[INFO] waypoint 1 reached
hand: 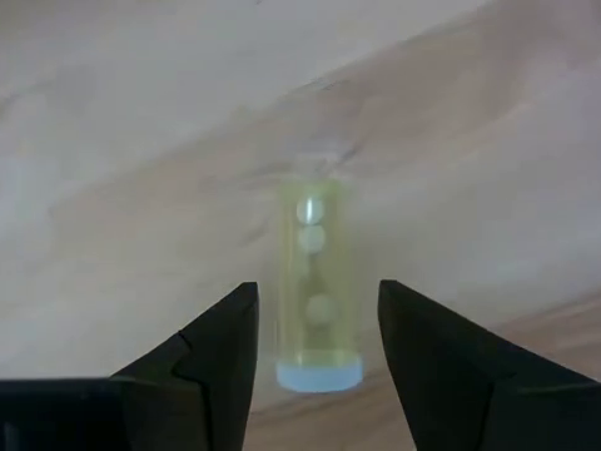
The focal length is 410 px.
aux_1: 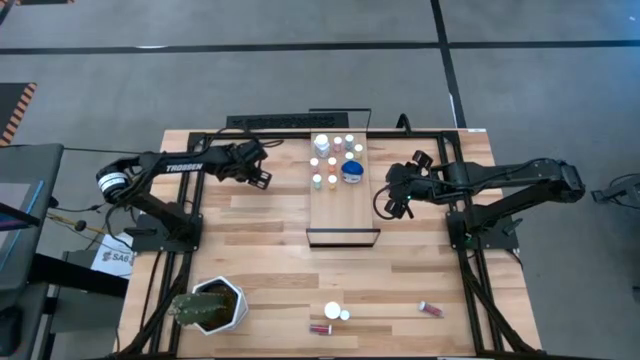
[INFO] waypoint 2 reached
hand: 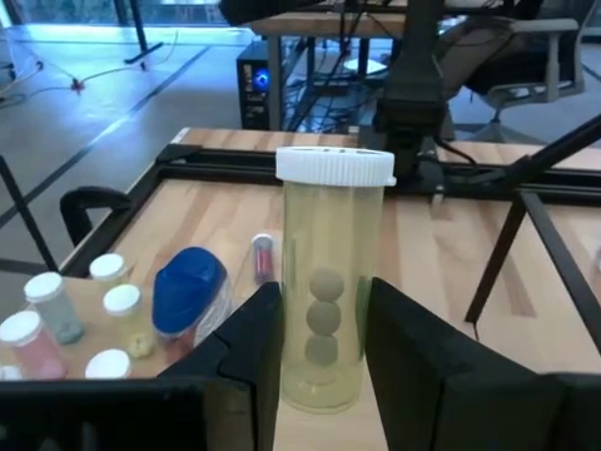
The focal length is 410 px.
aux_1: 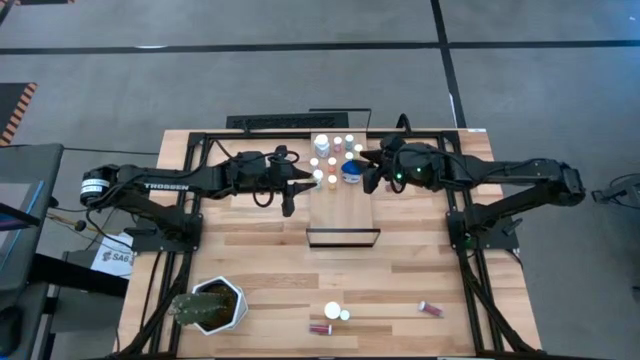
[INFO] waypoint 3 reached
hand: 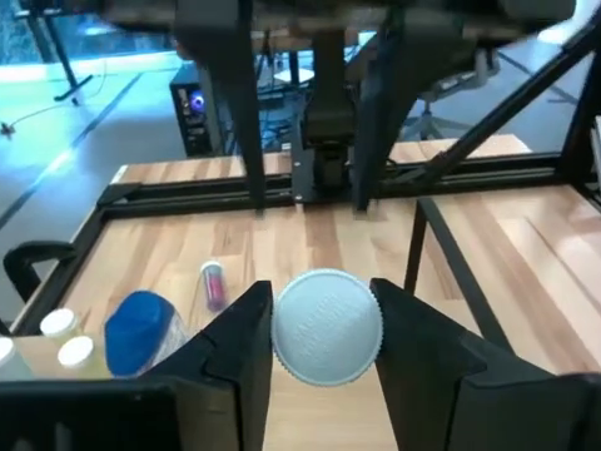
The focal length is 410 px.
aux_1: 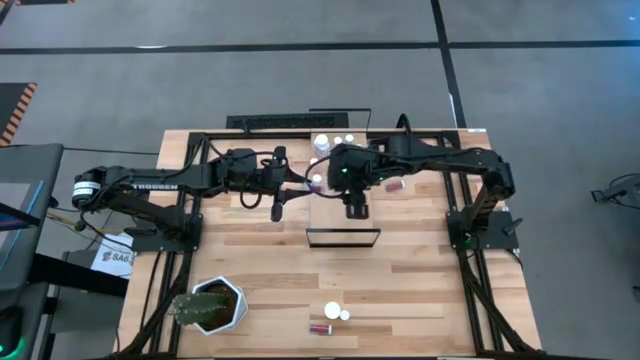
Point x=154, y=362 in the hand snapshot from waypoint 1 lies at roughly 6.2 cm from the camera.
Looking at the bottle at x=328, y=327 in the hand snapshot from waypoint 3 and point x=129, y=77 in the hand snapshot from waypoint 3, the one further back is point x=129, y=77 in the hand snapshot from waypoint 3.
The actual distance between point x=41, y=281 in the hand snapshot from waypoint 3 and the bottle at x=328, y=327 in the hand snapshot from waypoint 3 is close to 57.8 cm.
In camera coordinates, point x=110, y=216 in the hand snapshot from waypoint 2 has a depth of 52.9 cm.
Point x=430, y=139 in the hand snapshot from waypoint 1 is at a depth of 14.1 cm.
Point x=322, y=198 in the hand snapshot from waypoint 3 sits 61.9 cm from the camera.
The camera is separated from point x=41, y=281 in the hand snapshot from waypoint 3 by 53.8 cm.
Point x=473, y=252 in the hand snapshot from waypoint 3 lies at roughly 52.8 cm from the camera.
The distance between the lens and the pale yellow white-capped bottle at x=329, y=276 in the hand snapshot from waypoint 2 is 9.3 cm.
